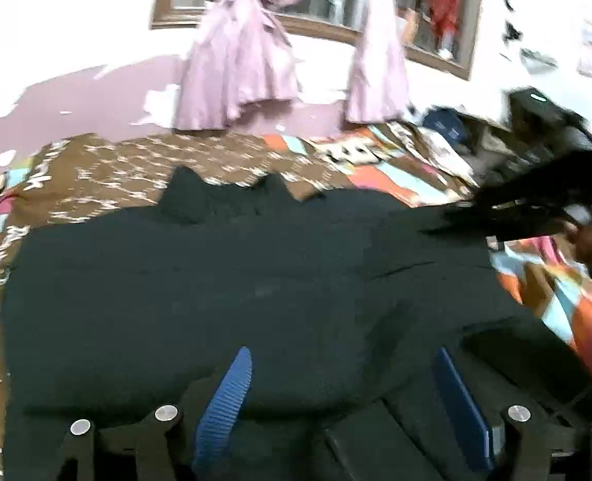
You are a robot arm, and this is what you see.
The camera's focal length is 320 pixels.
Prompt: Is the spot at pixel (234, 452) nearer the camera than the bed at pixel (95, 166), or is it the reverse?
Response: The spot at pixel (234, 452).

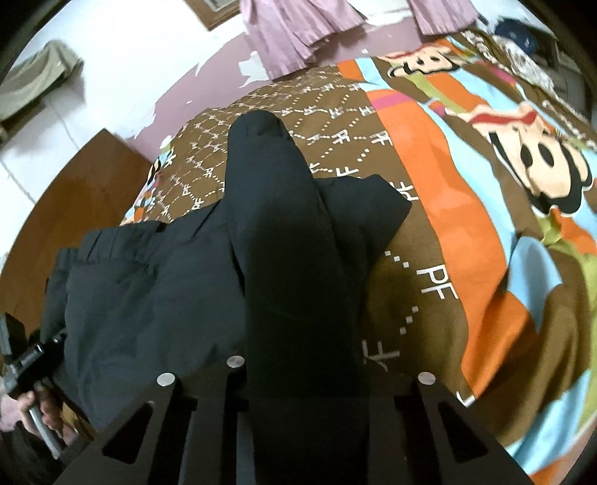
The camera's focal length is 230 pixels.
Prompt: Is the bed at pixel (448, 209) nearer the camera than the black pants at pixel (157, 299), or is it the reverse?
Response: The bed.

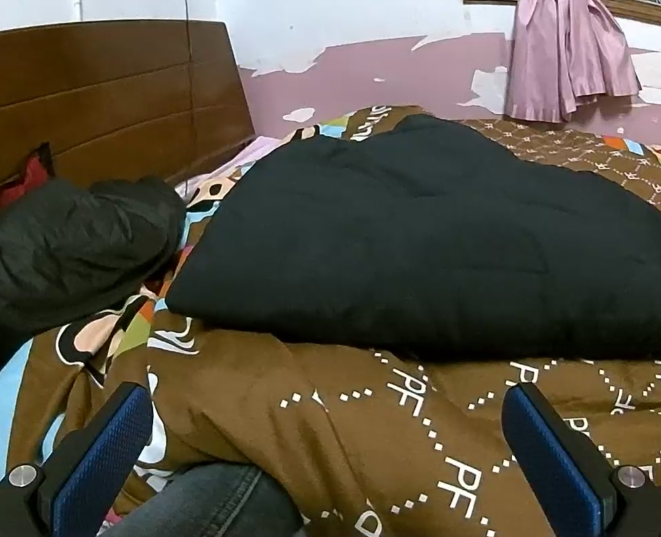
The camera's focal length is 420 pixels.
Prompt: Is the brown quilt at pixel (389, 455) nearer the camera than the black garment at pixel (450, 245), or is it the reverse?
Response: The brown quilt.

